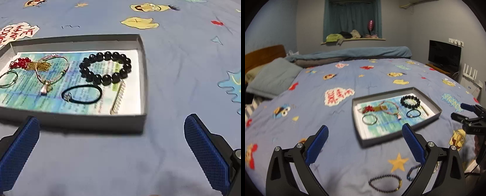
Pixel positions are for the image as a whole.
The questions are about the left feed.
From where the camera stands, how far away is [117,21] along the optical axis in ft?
1.48

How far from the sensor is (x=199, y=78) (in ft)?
0.92

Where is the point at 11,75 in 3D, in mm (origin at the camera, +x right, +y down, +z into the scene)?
(-212, -37, 307)

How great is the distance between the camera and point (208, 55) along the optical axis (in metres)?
0.33

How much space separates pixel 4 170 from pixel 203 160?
0.10 m

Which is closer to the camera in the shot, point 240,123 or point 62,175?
point 62,175

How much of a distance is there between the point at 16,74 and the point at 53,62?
0.08 meters

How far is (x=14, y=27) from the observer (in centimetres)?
45.1

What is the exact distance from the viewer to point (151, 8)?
52.2 centimetres

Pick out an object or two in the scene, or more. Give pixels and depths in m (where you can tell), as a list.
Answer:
- shallow grey tray [53, 121]: 0.211 m
- black hair tie [66, 97]
- black bead bracelet [105, 80]
- pearl pin [118, 98]: 0.259 m
- pink tasselled bracelet [44, 90]

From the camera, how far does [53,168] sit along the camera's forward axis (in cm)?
18.4

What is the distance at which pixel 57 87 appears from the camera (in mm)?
282

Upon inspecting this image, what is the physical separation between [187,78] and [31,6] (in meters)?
0.66

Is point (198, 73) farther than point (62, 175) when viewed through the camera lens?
Yes

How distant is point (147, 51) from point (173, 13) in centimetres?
24.1

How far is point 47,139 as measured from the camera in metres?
0.21

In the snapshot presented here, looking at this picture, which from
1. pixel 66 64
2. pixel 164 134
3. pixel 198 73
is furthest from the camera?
pixel 66 64

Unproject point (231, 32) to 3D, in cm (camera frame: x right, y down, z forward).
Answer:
(30.2, -16.1, 39.7)
